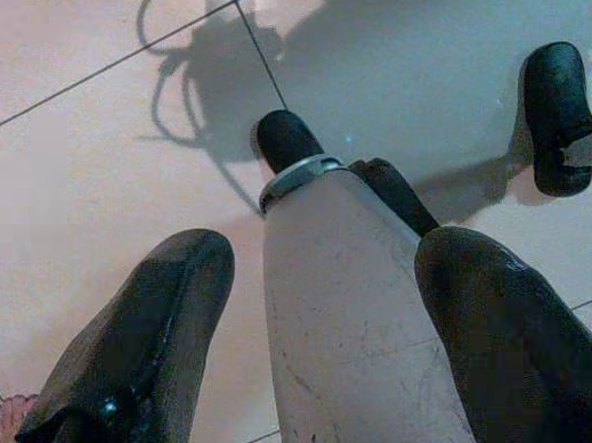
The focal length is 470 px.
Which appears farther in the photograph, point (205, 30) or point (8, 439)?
point (8, 439)

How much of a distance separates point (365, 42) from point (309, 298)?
48.7cm

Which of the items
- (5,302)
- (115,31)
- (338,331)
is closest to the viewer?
(338,331)

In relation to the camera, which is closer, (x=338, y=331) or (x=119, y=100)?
(x=338, y=331)

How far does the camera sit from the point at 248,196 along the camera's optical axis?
0.61 metres

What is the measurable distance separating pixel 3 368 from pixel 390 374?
0.75m

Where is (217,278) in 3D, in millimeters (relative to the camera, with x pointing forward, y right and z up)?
(95, -16, -12)

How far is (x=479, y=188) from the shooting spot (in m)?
0.62

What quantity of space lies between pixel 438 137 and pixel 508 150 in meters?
0.10

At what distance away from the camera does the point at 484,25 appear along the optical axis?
1.834 feet

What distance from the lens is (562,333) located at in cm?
6.6

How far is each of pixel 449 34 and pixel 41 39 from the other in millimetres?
503

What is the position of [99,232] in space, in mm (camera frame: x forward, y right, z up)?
(625, -267, -16)

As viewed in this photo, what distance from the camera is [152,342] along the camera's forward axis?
0.209ft

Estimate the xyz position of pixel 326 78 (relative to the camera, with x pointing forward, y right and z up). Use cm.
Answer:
(57.4, 3.9, 18.0)

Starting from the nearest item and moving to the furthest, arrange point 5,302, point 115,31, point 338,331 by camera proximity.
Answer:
point 338,331 < point 115,31 < point 5,302

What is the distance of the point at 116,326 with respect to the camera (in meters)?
0.07

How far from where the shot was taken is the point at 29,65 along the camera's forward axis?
1.851 ft

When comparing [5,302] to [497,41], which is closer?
[497,41]

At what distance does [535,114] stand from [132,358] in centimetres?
63.2

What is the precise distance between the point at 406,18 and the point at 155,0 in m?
0.30

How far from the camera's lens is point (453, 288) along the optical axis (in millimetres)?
90

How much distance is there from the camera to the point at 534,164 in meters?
0.61
